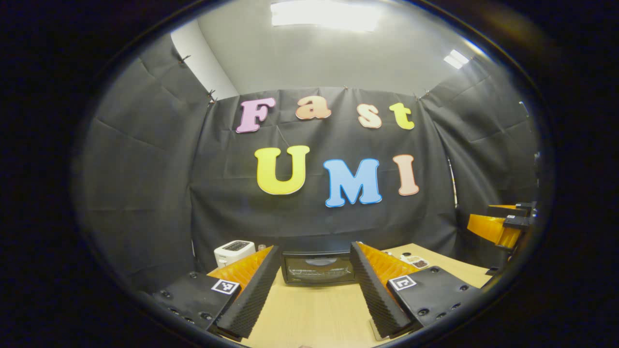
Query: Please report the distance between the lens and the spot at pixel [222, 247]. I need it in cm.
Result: Depth: 56.2 cm.
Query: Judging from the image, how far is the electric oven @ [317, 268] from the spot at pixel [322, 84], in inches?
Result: Just about 101.9 in.
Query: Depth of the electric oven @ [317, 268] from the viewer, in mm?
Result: Estimated at 481 mm.
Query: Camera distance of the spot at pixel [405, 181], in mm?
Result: It's 983 mm away.
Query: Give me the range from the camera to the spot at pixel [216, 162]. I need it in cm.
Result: 98.6 cm from the camera.
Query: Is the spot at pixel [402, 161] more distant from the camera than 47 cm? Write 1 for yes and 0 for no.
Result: 1
